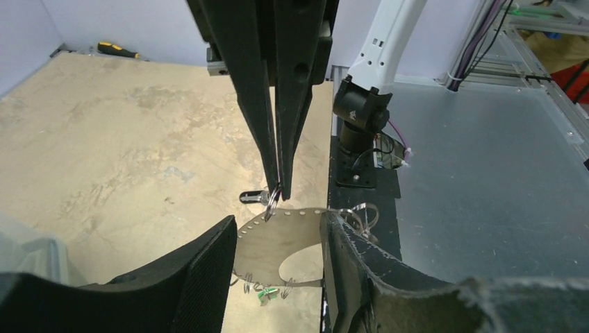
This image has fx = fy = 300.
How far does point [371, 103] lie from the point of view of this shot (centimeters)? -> 44.7cm.
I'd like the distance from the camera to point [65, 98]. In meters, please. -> 0.643m.
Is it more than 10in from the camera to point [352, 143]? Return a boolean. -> True
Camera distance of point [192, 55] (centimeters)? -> 79.7cm.
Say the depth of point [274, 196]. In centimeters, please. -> 17.7cm.
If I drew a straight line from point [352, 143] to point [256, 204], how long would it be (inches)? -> 7.8in.
